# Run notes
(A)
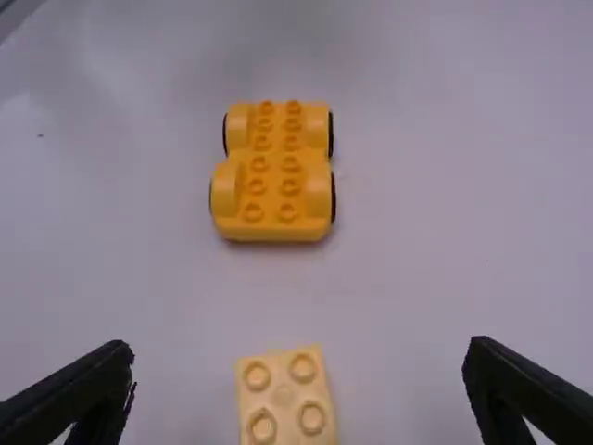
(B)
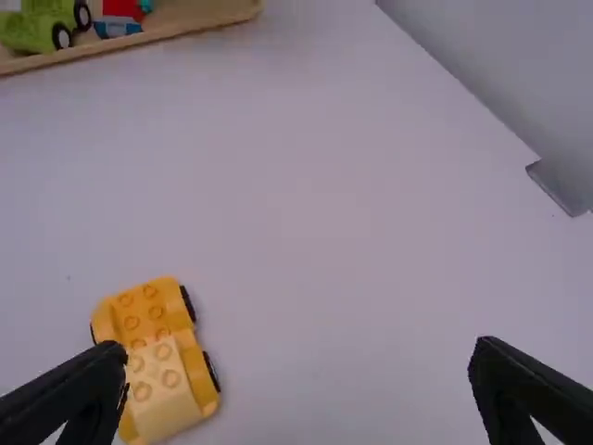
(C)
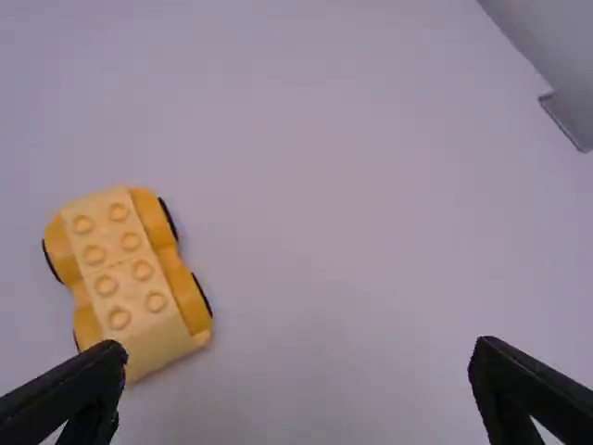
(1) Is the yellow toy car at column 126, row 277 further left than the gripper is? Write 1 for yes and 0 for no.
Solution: 1
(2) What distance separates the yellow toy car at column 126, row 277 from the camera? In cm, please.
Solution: 16.5 cm
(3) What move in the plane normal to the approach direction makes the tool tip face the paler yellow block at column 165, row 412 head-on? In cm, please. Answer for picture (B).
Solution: left: 7.3 cm; down: 10.3 cm
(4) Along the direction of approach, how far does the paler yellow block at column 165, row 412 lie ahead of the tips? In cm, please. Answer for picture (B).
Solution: 6.2 cm
